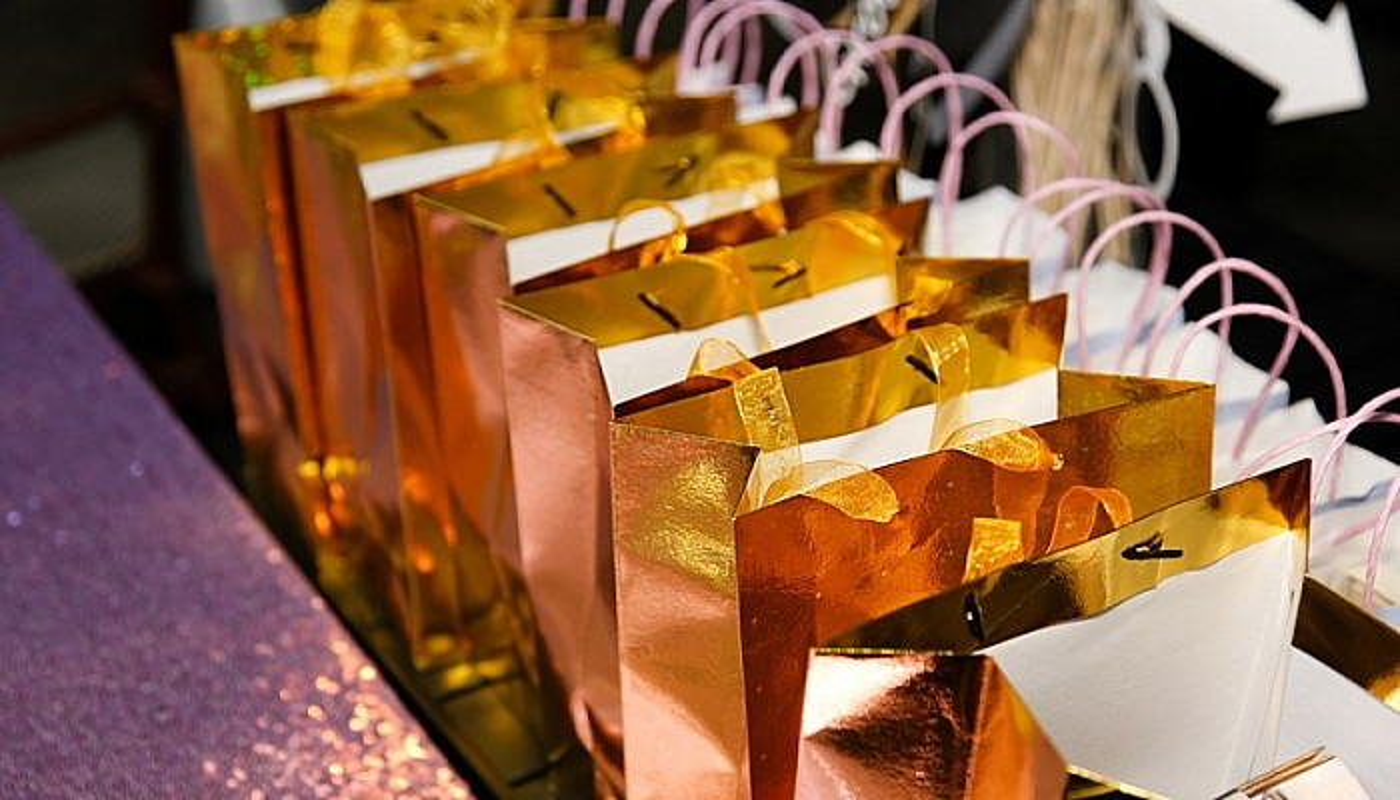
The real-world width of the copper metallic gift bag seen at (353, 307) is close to 0.188 m.
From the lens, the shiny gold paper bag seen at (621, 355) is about 0.819 m away.
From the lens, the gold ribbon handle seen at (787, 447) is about 0.757 m away.
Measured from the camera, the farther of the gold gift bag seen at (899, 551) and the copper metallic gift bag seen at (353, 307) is the copper metallic gift bag.
